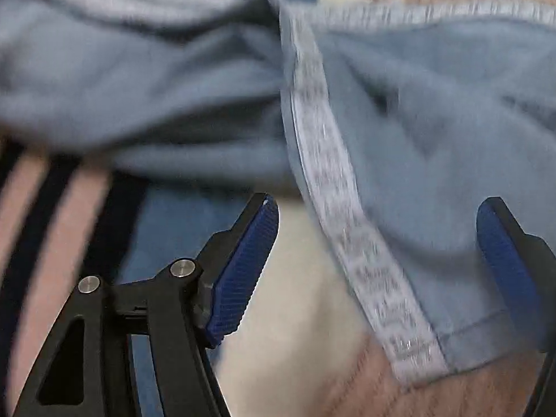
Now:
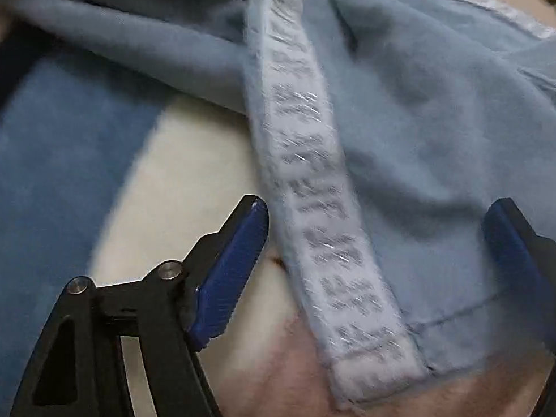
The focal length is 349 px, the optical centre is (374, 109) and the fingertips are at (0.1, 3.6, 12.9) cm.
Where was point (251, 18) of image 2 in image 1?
[287, 119]
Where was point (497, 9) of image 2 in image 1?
[512, 12]
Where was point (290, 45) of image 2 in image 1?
[319, 132]
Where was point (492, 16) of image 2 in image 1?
[508, 23]
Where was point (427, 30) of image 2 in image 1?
[425, 87]
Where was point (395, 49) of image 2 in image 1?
[405, 109]
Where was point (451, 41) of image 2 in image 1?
[447, 93]
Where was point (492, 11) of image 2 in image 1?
[507, 17]
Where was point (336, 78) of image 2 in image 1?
[358, 149]
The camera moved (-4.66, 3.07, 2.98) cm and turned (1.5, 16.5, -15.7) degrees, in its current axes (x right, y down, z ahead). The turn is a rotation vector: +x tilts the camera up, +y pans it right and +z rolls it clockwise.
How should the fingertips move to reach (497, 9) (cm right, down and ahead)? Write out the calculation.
In image 1: (512, 12)
Lens distortion: significant, but it mostly cancels in the depth
With the camera's turn undone = (512, 12) rotated by (-1.5, -16.5, 15.7) degrees = (423, 53)
Disparity in x = 423 - 497 = -74 px
Pixels from centre = 423 - 374 = 49 px
Depth = (focal length * move right - pixels from centre * move ahead) / disparity = (349 * (-4.66) - 49 * 2.98) / (-74) = (-1626.34 - 146.02) / (-74) = -1772.36 / (-74) = 24.0 cm
Right of the camera ≈ 9.2 cm
Down from the camera ≈ -7.5 cm
From the fingertips = (right, down, depth) - fingertips = (9.2, -7.5, 24.0) - (0.1, 3.6, 12.9) = (9.1, -11.1, 11.1) cm
Between the fingers? no
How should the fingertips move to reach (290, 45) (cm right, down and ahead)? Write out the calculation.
In image 1: (319, 132)
Lens distortion: small
With the camera's turn undone = (319, 132) rotated by (-1.5, -16.5, 15.7) degrees = (203, 112)
Disparity in x = 203 - 290 = -87 px
Pixels from centre = 203 - 374 = -171 px
Depth = (focal length * move right - pixels from centre * move ahead) / disparity = (349 * (-4.66) - (-171) * 2.98) / (-87) = (-1626.34 - (-509.58)) / (-87) = -1116.76 / (-87) = 12.8 cm
Right of the camera = (x - centre x) * depth / focal length = (290 - 374) * 12.8 / 349 = -3.1 cm
Down from the camera = (y - centre y) * depth / focal length = (45 - 109) * 12.8 / 349 = -2.3 cm
From the fingertips = (right, down, depth) - fingertips = (-3.1, -2.3, 12.8) - (0.1, 3.6, 12.9) = (-3.2, -5.9, -0.1) cm
Between the fingers? no
